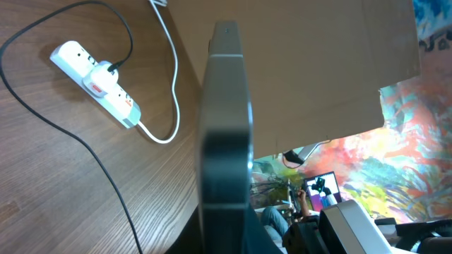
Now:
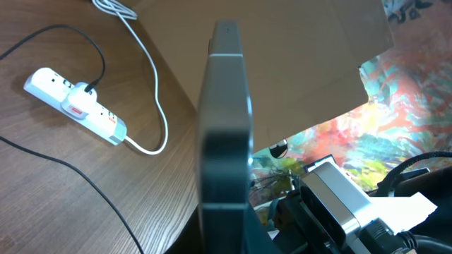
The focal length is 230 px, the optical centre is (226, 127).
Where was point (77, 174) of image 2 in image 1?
[87, 151]
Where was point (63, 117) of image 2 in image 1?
[83, 93]
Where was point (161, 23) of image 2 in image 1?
[189, 14]
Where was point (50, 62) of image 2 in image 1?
[78, 36]
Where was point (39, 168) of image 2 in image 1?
[52, 139]
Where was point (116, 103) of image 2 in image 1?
[134, 87]
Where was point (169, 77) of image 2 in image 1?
[189, 69]
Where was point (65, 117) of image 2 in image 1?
[84, 93]
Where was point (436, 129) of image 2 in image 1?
[444, 165]
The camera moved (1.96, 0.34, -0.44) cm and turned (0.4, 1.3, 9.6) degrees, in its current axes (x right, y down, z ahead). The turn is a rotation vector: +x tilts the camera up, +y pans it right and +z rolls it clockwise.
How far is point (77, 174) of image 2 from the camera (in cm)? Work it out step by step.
Same point in image 1: (87, 151)
Lens distortion: small
With the camera's turn undone = (87, 151) rotated by (-0.4, -1.3, -9.6) degrees = (86, 177)
Disparity in x = 86 - 77 = 9 px, too small to triangulate
Estimated depth ≈ 41.9 cm
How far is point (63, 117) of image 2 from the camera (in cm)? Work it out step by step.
Same point in image 1: (83, 93)
Lens distortion: small
With the camera's turn undone = (83, 93) rotated by (-0.4, -1.3, -9.6) degrees = (72, 119)
Disparity in x = 72 - 63 = 9 px, too small to triangulate
Estimated depth ≈ 44.5 cm
